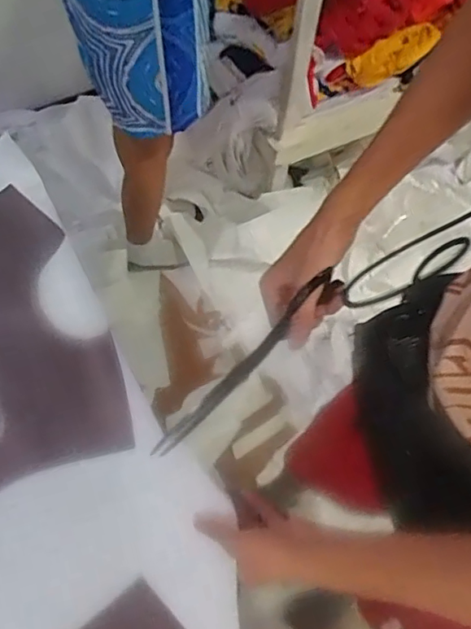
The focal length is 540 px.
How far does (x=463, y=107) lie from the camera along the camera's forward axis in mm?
471

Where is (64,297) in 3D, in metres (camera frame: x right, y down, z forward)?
(-0.223, -0.019, 0.674)

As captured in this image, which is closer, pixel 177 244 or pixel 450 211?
pixel 177 244

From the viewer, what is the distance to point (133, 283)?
1481 millimetres

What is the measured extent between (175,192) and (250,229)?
0.27 meters

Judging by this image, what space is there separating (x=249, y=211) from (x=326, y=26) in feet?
1.55

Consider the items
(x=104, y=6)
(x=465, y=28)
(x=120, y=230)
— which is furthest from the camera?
(x=120, y=230)

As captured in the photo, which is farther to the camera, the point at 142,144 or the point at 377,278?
the point at 377,278

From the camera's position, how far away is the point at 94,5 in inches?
36.78

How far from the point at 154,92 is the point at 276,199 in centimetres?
56.4

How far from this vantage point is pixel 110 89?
106.7 cm

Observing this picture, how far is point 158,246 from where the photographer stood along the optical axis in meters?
1.55

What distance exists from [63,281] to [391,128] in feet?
1.35

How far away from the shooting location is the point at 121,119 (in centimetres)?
111.9

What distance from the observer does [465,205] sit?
1794mm

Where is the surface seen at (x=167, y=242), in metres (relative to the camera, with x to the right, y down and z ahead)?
(-0.207, -0.197, 1.568)

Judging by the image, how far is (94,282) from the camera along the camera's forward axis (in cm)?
142.6

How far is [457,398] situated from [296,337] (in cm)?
13.3

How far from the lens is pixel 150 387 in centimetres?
142.9

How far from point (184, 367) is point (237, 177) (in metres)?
0.58

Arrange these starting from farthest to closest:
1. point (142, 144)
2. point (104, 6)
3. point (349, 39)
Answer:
point (349, 39)
point (142, 144)
point (104, 6)

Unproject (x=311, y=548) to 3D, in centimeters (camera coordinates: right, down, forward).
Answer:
(6.1, 19.5, 43.3)

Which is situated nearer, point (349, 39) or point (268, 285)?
point (268, 285)
